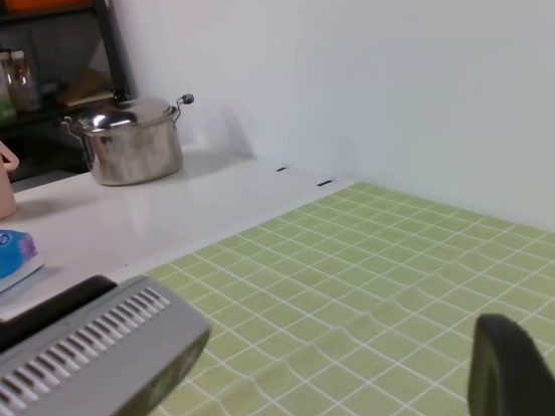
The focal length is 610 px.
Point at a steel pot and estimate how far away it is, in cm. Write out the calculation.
Position in the image: (128, 138)
Endpoints: (128, 101), (132, 184)
Apparent size = √((132 − 128)² + (184 − 101)²) = 83 px
Real size ≈ 17.5 cm
Depth = focal length × real size / apparent size = 610 × 17.5 / 83 = 128.6 cm
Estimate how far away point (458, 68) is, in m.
0.87
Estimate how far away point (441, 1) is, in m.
0.85
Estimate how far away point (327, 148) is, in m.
1.17
